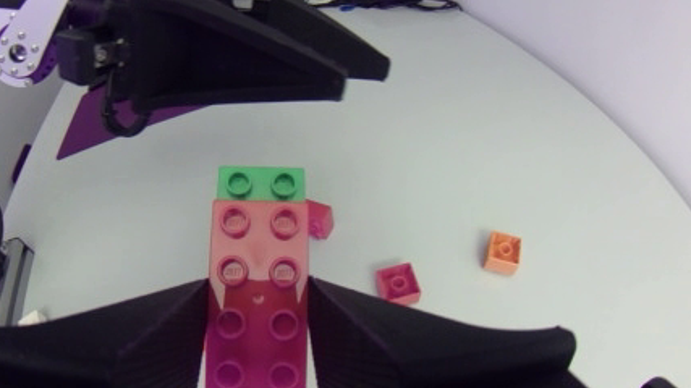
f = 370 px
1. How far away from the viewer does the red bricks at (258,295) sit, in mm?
109 millimetres, roughly.
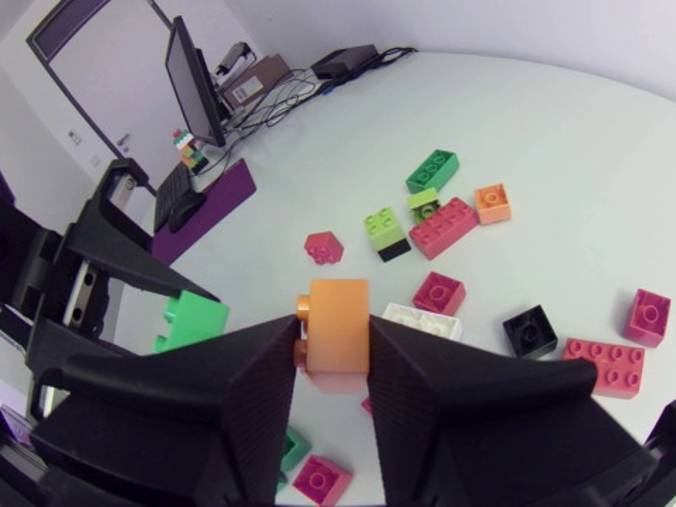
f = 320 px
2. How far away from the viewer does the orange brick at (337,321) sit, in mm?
115 millimetres, roughly.
